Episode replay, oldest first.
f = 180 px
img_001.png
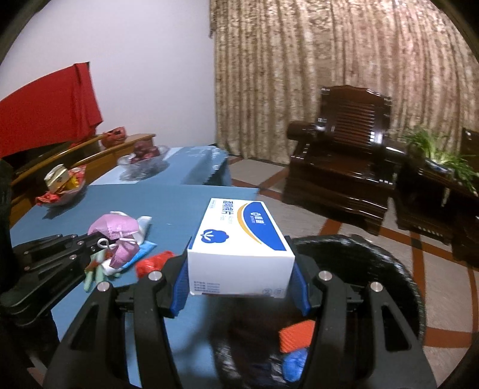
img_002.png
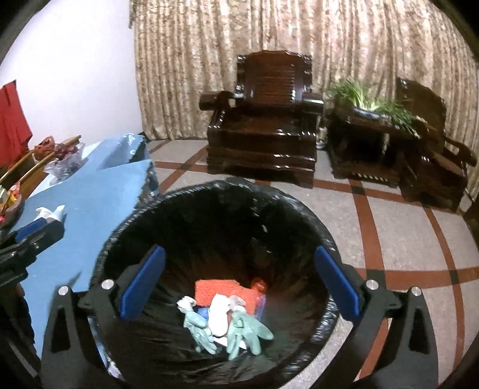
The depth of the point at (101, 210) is 0.34 m.
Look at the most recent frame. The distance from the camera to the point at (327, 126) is 1.53 m.
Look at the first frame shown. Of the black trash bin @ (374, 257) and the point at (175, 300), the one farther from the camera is the black trash bin @ (374, 257).
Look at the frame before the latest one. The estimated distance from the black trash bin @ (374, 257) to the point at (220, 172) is 0.98 m.
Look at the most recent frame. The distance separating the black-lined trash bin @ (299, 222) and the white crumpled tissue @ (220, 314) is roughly 0.26 m.
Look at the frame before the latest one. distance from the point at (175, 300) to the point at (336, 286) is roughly 0.07 m
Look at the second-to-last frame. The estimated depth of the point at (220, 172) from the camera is 1.12 m.
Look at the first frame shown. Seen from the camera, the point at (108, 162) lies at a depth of 1.18 m.
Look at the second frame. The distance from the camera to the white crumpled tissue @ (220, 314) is 0.32 m.
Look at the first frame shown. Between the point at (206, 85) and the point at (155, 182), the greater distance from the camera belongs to the point at (206, 85).
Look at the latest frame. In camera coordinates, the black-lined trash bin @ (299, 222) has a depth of 0.25 m.
